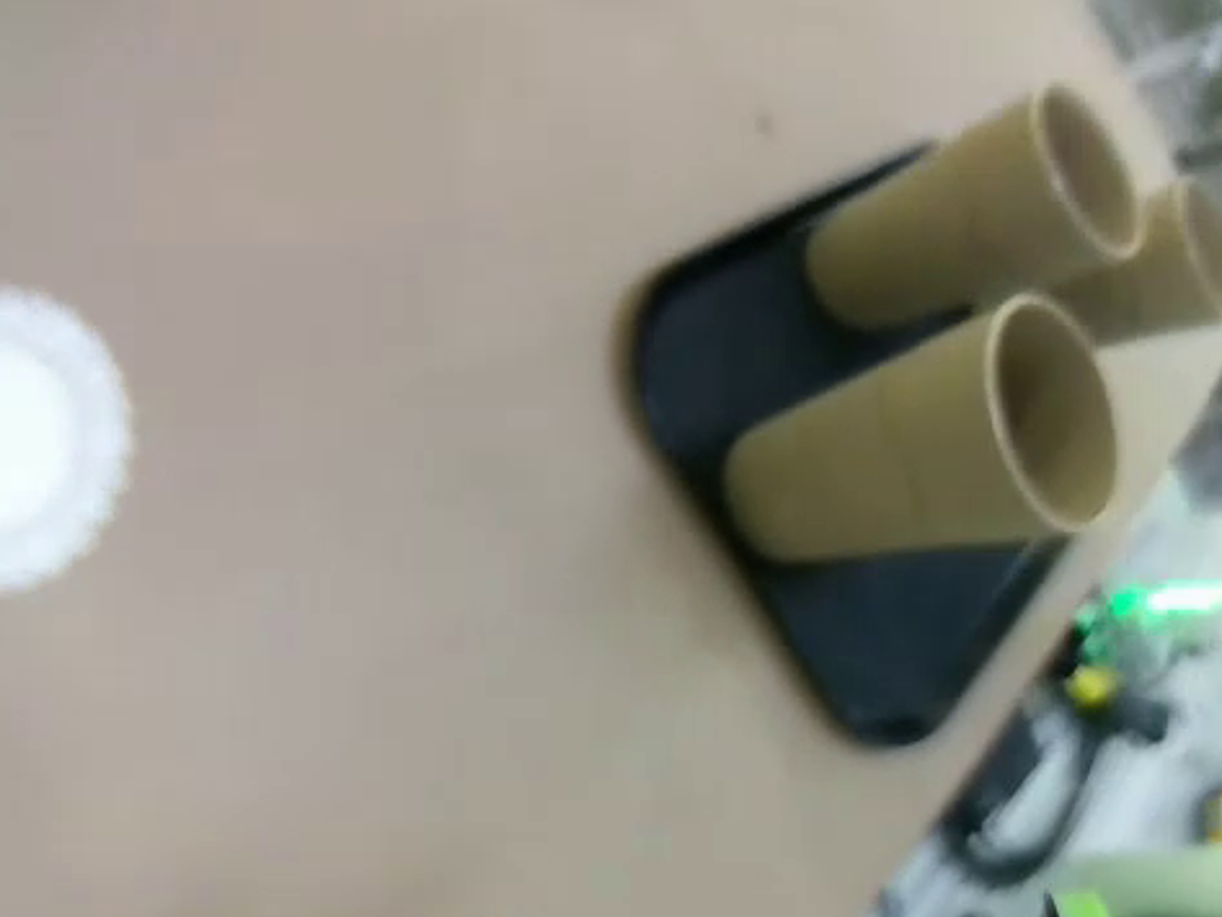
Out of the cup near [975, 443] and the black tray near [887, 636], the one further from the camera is the black tray.
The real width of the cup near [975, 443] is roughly 75 mm.
